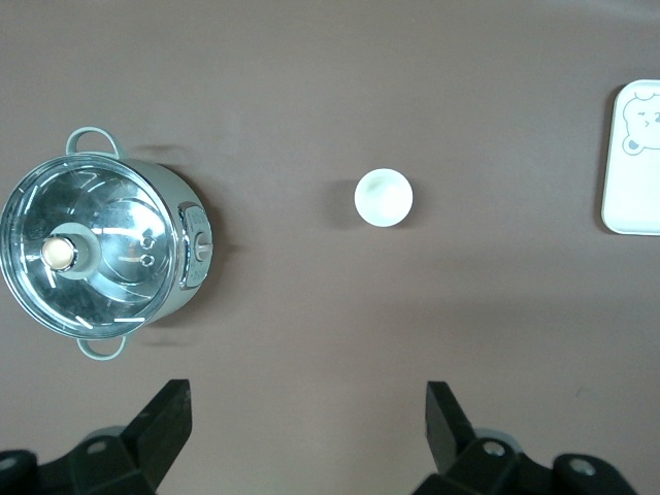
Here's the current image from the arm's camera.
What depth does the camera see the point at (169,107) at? 0.616 metres
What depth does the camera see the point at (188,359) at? 0.660 metres
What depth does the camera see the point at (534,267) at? 0.612 metres
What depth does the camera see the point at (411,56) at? 0.588 metres
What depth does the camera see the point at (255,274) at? 0.638 metres
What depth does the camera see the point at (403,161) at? 0.606 metres
